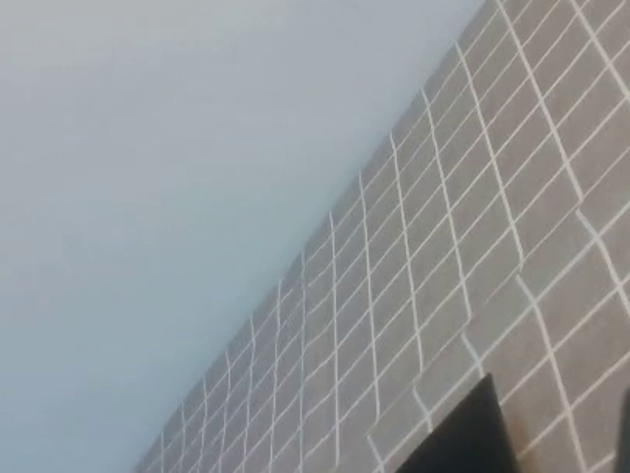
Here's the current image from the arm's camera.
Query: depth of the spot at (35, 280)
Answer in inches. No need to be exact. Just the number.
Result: 34
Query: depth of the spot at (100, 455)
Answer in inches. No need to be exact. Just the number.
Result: 40
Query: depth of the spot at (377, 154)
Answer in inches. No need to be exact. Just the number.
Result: 32
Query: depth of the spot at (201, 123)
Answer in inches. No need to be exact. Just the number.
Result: 31
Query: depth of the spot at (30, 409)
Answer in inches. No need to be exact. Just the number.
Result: 38
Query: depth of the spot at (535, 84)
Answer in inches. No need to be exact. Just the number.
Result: 24
